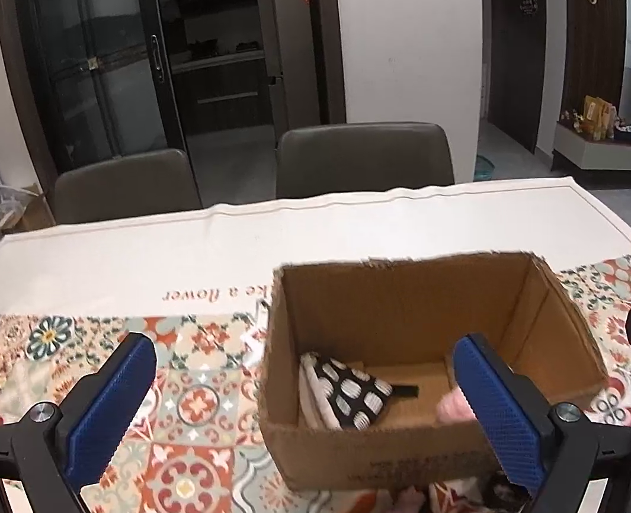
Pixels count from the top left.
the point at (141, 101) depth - 142.2 centimeters
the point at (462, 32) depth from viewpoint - 117.4 centimeters
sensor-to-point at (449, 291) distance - 31.3 centimeters
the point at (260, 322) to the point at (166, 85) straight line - 133.5 centimeters
